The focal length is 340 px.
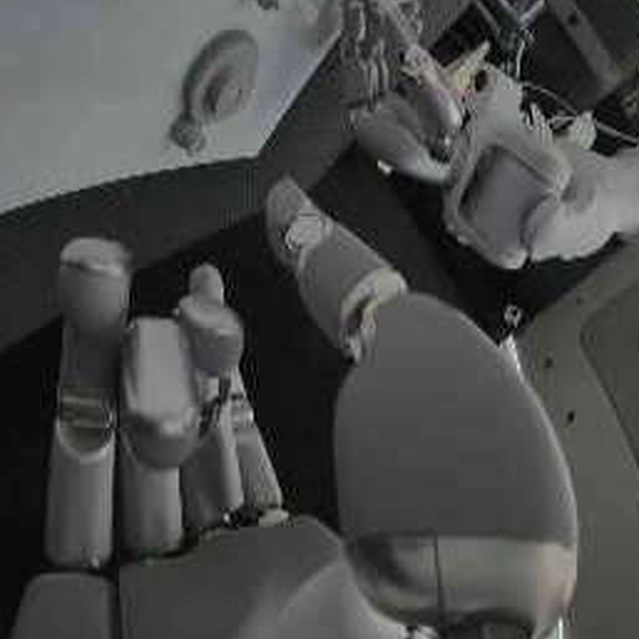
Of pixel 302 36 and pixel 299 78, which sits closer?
pixel 302 36

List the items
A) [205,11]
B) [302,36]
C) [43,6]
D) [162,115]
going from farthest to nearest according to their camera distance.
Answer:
[302,36], [162,115], [205,11], [43,6]

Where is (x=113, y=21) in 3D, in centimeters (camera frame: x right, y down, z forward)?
(-8.9, -10.8, 10.8)

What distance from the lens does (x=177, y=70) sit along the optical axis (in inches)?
6.64

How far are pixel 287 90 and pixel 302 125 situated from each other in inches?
4.95

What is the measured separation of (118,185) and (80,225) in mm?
36

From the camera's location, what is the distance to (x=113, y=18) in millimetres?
107

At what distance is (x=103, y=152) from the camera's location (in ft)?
0.54

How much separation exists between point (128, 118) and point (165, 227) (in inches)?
6.69

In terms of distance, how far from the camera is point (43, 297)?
20.7 cm

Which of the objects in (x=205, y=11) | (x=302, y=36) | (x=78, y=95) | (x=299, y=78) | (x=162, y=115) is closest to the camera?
(x=78, y=95)

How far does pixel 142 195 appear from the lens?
245mm

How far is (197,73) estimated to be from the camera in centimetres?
17.5

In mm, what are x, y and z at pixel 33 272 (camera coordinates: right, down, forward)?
(-198, -28, 178)

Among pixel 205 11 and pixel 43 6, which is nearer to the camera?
pixel 43 6

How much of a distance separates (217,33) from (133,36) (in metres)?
0.06

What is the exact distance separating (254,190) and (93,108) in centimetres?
35.5

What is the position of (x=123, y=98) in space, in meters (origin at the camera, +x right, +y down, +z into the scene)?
(-0.105, -0.098, 0.148)

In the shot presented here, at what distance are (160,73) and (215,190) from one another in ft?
0.69

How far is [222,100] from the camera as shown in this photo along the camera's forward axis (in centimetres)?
19.5

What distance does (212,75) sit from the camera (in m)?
0.18

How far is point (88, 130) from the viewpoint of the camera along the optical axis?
0.14 metres
